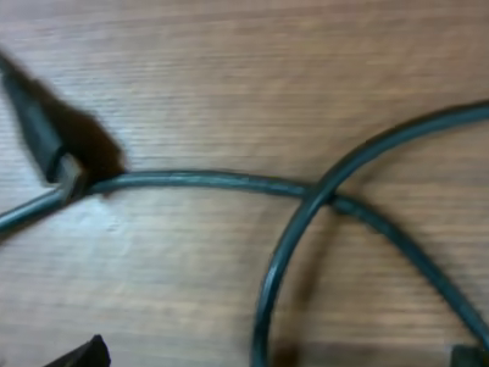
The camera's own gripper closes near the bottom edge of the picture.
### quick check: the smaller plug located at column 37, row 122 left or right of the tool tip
left

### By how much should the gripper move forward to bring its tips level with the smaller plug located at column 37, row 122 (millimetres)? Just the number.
60

